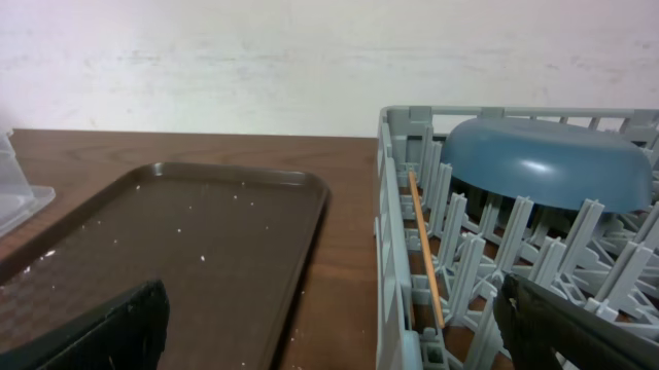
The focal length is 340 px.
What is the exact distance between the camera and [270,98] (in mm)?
600

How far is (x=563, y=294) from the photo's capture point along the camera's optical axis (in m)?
0.28

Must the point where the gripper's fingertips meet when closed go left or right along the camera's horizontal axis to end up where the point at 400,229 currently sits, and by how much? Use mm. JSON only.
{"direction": "right", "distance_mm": 51}

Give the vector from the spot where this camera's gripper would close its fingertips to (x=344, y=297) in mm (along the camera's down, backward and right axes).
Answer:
(70, -210, 17)

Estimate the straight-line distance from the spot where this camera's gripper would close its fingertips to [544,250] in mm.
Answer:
207

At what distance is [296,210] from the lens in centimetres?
42.0

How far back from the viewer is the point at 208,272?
33.1cm

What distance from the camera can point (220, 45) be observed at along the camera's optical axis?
0.56m

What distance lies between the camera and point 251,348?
260 millimetres

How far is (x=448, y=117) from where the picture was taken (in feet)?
1.56

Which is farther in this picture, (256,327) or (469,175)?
(469,175)

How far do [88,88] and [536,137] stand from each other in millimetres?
742

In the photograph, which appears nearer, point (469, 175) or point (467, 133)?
point (469, 175)

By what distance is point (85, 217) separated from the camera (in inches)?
16.16

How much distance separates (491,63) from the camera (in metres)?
0.52

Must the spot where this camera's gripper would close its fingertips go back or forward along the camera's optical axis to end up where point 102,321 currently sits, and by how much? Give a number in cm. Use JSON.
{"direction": "back", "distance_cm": 2.8}

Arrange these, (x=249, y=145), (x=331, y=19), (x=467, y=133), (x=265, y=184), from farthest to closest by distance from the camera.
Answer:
1. (x=249, y=145)
2. (x=331, y=19)
3. (x=265, y=184)
4. (x=467, y=133)

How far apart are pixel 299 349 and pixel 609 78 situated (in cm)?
60.1

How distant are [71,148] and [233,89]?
31.6 centimetres

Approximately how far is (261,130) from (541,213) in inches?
18.62

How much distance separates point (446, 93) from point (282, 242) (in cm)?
38.0

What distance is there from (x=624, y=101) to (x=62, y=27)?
3.110 feet

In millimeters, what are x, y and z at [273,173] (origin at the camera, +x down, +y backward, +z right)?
(-15, -486, -77)

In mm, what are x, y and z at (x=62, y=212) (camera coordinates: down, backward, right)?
(38, -430, -343)

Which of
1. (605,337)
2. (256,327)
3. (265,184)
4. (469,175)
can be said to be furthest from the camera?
(265,184)

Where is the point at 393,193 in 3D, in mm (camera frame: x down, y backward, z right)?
(8, -270, 54)
